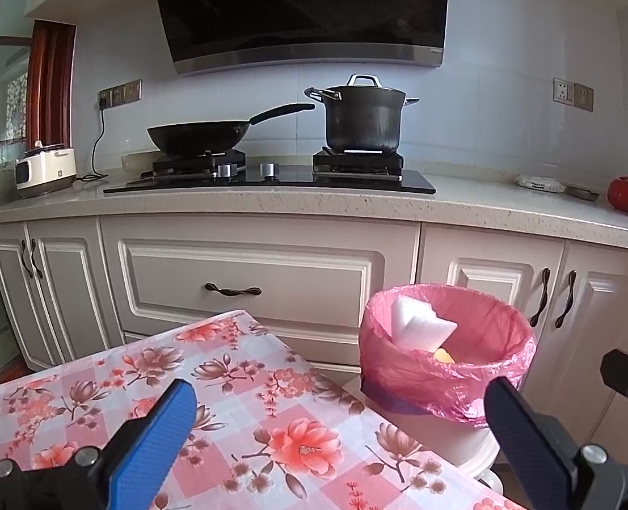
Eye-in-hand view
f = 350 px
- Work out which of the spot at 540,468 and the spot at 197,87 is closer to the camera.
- The spot at 540,468
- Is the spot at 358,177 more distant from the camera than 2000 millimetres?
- No
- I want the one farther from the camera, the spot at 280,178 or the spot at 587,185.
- The spot at 587,185
